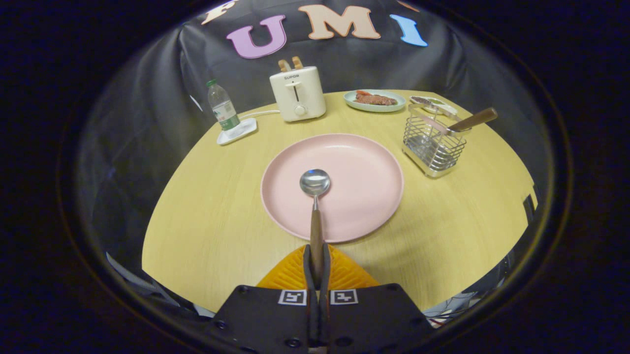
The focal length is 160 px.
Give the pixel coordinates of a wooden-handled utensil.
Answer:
[472,119]

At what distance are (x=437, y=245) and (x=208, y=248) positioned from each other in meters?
0.34

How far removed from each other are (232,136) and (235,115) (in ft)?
0.26

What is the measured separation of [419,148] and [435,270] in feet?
0.72

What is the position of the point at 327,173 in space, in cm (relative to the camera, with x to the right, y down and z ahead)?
(1.3, -1.7, 24.9)

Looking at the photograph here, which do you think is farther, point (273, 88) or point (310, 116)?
point (310, 116)

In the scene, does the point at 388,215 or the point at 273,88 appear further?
the point at 273,88

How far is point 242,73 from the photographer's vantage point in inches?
21.44

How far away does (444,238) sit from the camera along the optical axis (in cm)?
15.2

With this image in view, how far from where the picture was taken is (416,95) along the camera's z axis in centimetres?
50.8

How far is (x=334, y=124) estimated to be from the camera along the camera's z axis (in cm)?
38.1

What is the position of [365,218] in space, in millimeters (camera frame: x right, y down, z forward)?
(60, 51, 195)

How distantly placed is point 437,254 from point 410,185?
0.13m

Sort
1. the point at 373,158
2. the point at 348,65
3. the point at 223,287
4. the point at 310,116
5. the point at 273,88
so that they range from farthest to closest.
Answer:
1. the point at 348,65
2. the point at 310,116
3. the point at 273,88
4. the point at 373,158
5. the point at 223,287

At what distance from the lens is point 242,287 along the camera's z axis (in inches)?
2.50

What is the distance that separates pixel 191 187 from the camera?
31.6 cm

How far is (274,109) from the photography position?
1.817ft

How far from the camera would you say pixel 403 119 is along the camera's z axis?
359 mm
